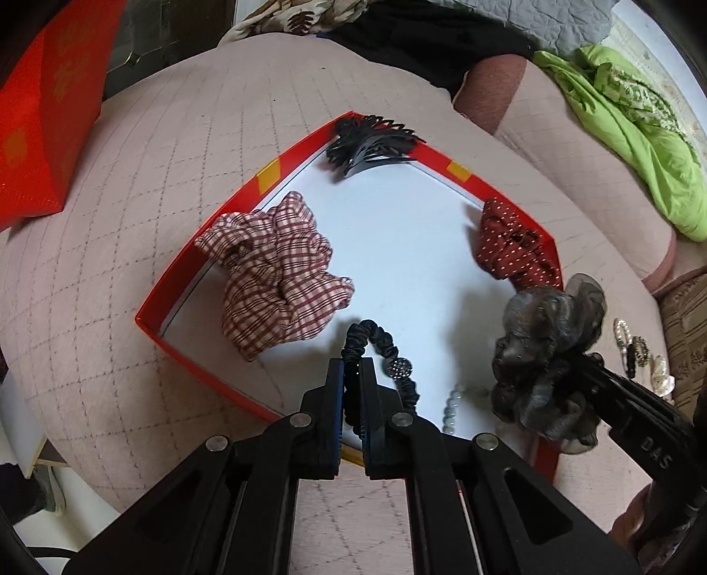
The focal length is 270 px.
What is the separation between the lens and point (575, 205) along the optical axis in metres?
0.40

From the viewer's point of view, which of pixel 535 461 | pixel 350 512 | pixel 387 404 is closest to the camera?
pixel 387 404

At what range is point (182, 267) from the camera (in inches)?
4.80

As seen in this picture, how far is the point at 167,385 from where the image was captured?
0.12m

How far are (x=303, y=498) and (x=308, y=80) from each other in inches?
18.69

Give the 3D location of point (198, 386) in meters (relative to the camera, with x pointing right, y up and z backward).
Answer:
(-0.080, -0.047, -0.120)

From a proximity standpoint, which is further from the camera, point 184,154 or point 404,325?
point 184,154

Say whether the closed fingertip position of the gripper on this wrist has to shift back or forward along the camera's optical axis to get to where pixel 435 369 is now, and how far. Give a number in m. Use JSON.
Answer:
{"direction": "forward", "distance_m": 0.025}

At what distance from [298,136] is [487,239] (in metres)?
0.20

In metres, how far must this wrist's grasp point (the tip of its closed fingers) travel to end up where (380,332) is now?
0.03

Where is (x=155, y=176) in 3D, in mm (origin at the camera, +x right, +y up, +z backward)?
(-169, 103, -172)

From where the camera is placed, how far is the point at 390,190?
21.9cm

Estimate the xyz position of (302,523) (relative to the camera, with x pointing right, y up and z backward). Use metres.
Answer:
(-0.026, -0.119, -0.103)

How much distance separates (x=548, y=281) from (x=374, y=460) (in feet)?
0.73

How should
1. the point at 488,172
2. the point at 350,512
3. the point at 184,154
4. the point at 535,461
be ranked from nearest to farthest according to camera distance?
1. the point at 350,512
2. the point at 535,461
3. the point at 184,154
4. the point at 488,172

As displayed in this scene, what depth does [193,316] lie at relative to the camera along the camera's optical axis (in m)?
0.13

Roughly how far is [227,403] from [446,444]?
0.11 meters

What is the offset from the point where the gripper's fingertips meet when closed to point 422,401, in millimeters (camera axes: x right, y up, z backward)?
(41, -26, -13)

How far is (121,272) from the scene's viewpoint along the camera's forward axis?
13.1 centimetres

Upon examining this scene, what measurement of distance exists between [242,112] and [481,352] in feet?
1.10

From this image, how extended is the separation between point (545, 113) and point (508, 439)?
0.59 metres

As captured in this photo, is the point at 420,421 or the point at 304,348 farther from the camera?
the point at 304,348

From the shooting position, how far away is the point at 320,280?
134 millimetres

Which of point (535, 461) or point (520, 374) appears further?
point (535, 461)

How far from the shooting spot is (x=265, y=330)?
0.369 ft

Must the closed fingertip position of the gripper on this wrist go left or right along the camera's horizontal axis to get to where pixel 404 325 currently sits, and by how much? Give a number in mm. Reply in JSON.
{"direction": "right", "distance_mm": 33}

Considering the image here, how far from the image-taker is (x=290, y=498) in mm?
53
